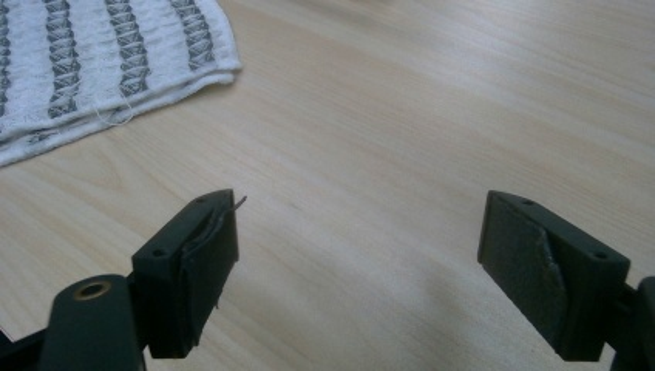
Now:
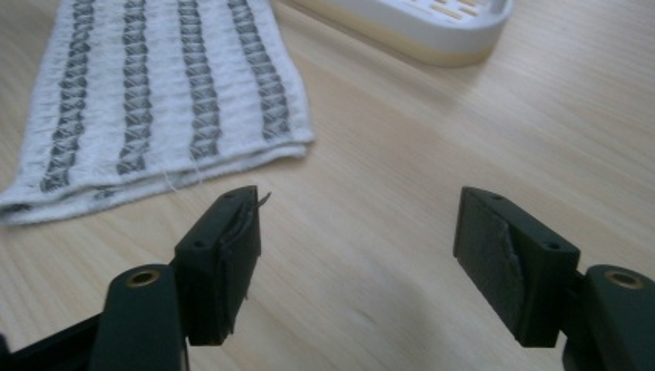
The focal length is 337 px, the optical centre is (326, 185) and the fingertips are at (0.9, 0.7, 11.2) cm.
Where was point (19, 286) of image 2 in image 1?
out of view
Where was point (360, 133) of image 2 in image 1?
[284, 57]
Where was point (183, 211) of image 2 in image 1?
[119, 144]
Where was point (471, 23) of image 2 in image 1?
out of view
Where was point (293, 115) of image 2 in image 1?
[219, 47]
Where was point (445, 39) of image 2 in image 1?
out of view
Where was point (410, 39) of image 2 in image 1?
out of view
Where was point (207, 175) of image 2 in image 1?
[140, 110]
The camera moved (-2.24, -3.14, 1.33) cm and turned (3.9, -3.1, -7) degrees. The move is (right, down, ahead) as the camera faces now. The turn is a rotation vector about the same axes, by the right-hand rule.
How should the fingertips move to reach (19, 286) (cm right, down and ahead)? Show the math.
Same point in image 1: out of view, so can't triangulate
Estimated depth ~ 13.3 cm
Right of the camera = (x - centre x) * depth / focal length = (19 - 326) * 13.3 / 337 = -12.1 cm
Down from the camera = (y - centre y) * depth / focal length = (286 - 185) * 13.3 / 337 = 4.0 cm
From the fingertips = (right, down, depth) - fingertips = (-12.1, 4.0, 13.3) - (0.9, 0.7, 11.2) = (-13.0, 3.3, 2.1) cm
Between the fingers? no
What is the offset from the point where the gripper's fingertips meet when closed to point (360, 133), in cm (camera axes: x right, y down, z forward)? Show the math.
Same point in image 1: (284, 57)
Lens distortion: small
Without the rotation = (284, 57) rotated by (-3.9, 3.1, 7) degrees = (317, 80)
Parallax in y = 80 - 133 = -53 px
Pixels from centre = 80 - 185 = -105 px
Depth = (focal length * move down - pixels from centre * move ahead) / parallax = (337 * (-3.14) - (-105) * 1.33) / (-53) = (-1058.18 - (-139.65)) / (-53) = -918.53 / (-53) = 17.3 cm
Right of the camera = (x - centre x) * depth / focal length = (360 - 326) * 17.3 / 337 = 1.7 cm
Down from the camera = (y - centre y) * depth / focal length = (133 - 185) * 17.3 / 337 = -2.7 cm
From the fingertips = (right, down, depth) - fingertips = (1.7, -2.7, 17.3) - (0.9, 0.7, 11.2) = (0.8, -3.4, 6.1) cm
Between the fingers? no
